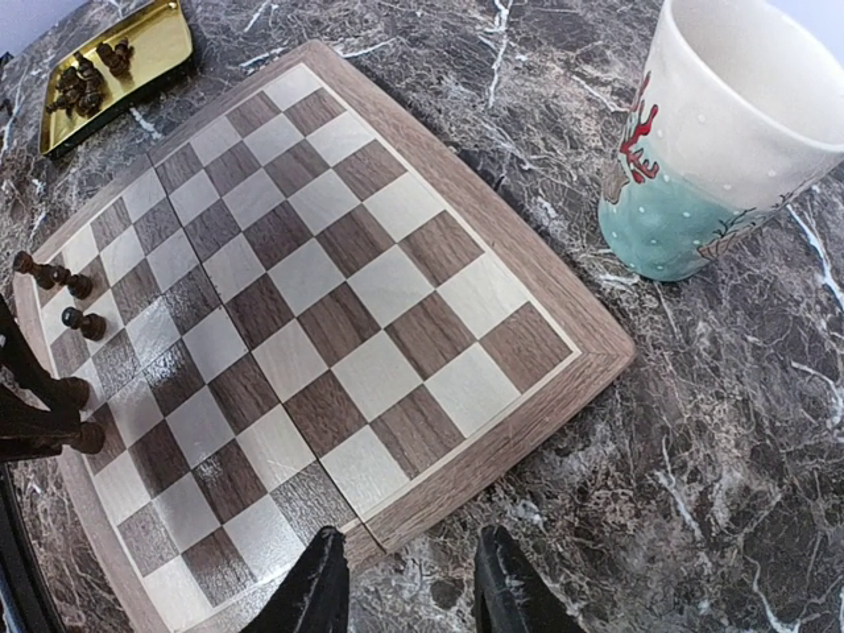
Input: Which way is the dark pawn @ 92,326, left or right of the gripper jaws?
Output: left
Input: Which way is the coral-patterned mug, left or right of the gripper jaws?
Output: right
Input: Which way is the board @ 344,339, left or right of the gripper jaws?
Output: left
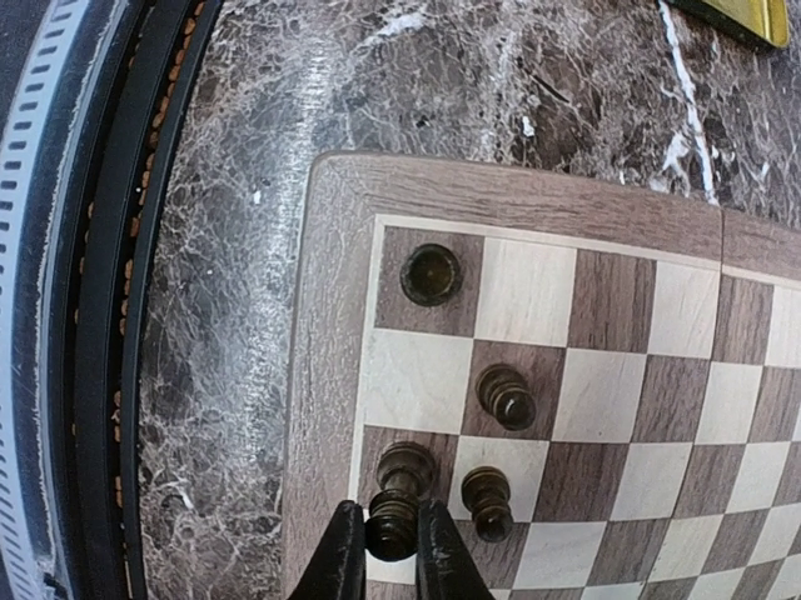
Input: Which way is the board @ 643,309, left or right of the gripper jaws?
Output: right
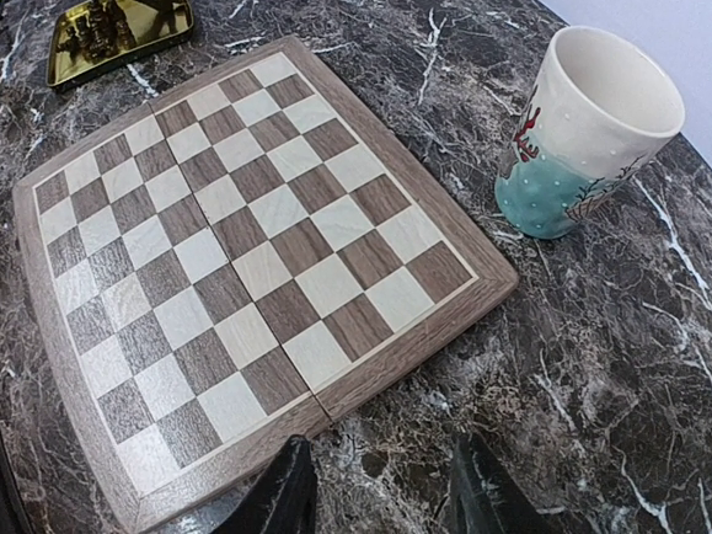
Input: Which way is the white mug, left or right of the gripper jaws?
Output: right
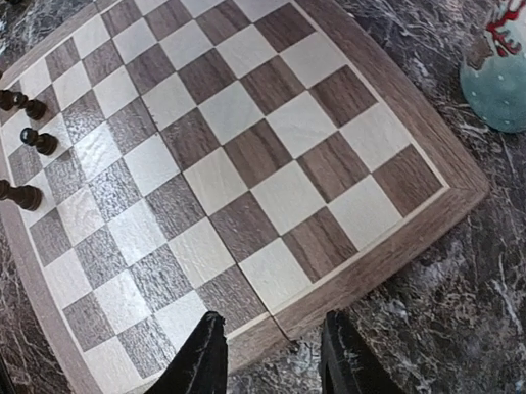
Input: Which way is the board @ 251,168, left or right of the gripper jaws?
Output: left
